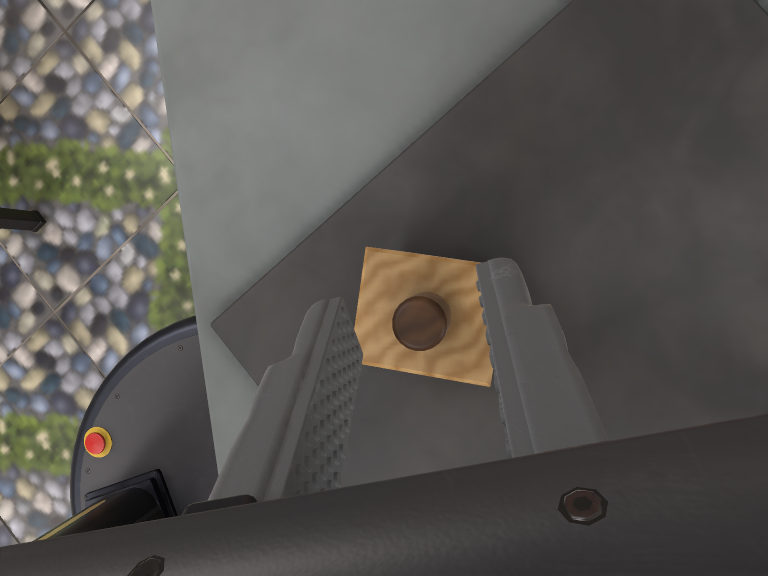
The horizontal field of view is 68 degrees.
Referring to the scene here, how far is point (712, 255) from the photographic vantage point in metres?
0.24

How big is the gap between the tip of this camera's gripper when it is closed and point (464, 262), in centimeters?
3.4

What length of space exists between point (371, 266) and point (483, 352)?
46 millimetres

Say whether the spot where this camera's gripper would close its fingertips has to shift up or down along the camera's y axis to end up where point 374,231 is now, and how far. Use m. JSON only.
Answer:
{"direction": "up", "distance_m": 0.033}

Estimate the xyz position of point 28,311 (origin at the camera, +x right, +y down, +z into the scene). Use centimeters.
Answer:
(-73.9, 4.9, 117.2)

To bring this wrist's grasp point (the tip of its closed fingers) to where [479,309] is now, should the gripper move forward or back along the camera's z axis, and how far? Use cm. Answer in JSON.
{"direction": "forward", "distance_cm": 2.5}

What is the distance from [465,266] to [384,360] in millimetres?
41

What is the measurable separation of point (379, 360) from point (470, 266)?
0.141ft

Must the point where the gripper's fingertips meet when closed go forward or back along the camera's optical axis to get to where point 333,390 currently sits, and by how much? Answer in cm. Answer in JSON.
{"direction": "back", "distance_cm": 2.7}

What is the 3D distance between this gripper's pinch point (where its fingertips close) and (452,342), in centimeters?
3.2

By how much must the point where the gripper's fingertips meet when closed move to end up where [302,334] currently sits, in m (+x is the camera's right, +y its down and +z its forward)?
(-0.029, 0.005, -0.016)

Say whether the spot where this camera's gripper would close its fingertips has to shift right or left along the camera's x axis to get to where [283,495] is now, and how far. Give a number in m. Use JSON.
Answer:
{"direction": "left", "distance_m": 0.025}

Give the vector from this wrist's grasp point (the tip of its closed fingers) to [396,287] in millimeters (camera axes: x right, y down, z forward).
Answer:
(-5, -6, 29)

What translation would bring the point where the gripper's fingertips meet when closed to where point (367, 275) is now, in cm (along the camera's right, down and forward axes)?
(-1.5, -1.0, 3.1)

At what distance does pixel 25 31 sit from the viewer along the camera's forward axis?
1.14 metres

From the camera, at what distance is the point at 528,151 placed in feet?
0.83

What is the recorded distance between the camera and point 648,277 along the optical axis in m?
0.25

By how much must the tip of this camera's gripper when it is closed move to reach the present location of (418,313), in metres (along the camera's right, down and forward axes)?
(0.001, 0.001, 0.004)

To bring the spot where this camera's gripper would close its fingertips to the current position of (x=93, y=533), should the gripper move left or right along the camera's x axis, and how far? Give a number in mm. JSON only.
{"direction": "left", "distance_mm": 48}

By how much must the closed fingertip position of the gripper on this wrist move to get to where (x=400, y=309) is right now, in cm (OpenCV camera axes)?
(-0.4, 0.0, 0.5)
